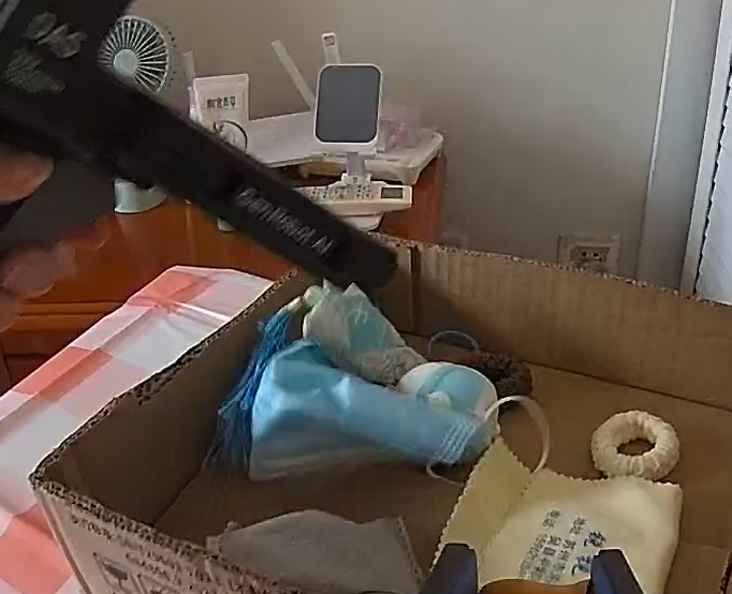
What depth would a depth sensor at the camera report for the surface at (487, 341)? Tell me briefly.
I'd estimate 45.6 cm.
I'd like the distance from the camera to the surface at (217, 313). Tell me briefly.
I'd estimate 54.9 cm.
At what distance from the camera does the surface at (715, 262) appear? Tell me briefly.
Maybe 91.4 cm.
Is the surface at (388, 191) nearer than 200 cm to the camera or not?
Yes.
How far from the camera would you say the surface at (726, 368) is? Tell me briefly.
Somewhere near 38.8 cm.
